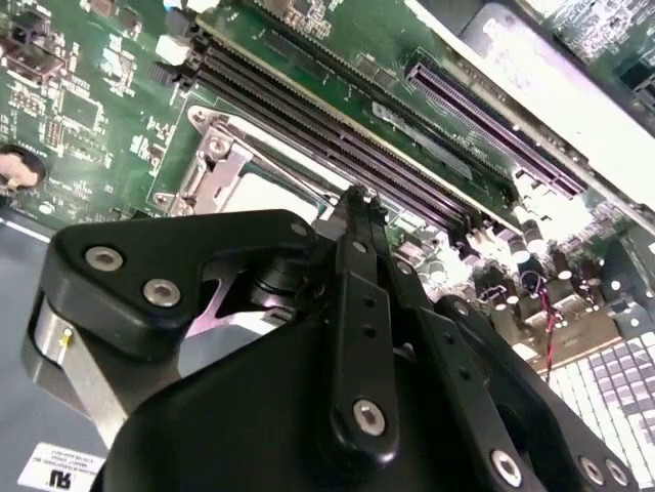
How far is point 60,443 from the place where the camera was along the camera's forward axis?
0.179 metres

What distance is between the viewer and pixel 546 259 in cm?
20.5

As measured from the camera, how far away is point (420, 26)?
13.7 centimetres

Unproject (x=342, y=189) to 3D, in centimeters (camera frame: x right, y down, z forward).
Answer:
(0.8, -2.5, 18.7)

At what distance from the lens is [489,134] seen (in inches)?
5.96

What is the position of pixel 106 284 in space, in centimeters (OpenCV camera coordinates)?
(-3.7, 0.7, 6.8)

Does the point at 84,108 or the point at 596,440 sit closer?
the point at 596,440

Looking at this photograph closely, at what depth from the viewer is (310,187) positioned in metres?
0.184

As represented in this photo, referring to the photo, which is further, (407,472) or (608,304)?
(608,304)

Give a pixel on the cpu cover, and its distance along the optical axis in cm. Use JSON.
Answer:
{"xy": [220, 165], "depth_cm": 17.8}

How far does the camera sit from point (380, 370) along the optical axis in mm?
73

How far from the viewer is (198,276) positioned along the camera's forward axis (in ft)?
0.264

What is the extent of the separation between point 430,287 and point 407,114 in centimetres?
10.6

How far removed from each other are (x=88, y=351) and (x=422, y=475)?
59mm

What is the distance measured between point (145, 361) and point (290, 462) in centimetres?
3.2

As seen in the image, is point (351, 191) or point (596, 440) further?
point (351, 191)

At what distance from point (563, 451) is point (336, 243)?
0.073m

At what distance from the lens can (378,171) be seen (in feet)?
0.589
